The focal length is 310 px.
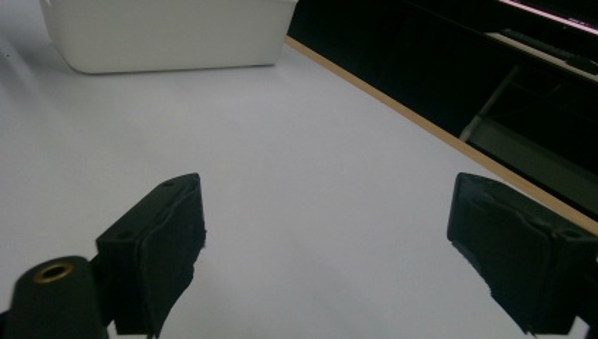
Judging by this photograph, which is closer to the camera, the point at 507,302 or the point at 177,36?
the point at 507,302

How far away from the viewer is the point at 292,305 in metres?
0.180

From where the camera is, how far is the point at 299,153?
30.3 centimetres

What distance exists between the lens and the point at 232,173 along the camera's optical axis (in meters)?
0.253

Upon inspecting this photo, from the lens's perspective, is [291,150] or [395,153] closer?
[291,150]

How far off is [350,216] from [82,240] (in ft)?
0.607

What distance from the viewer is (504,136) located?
5.004 ft

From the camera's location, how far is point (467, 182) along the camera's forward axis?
8.9 cm

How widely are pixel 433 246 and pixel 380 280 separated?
0.240ft

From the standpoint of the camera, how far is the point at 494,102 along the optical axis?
1.498 m

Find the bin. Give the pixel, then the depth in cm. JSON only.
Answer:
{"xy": [169, 31], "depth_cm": 31.9}

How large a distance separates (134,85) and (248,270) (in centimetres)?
23.5

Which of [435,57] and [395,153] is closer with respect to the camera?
[395,153]

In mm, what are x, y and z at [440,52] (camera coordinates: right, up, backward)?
(825, 676, -1754)

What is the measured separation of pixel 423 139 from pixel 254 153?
9.97 inches

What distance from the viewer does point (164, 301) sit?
0.070 meters

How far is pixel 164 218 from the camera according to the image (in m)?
0.071

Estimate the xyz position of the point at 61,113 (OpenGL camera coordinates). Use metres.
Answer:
(-0.193, 0.046, -0.248)
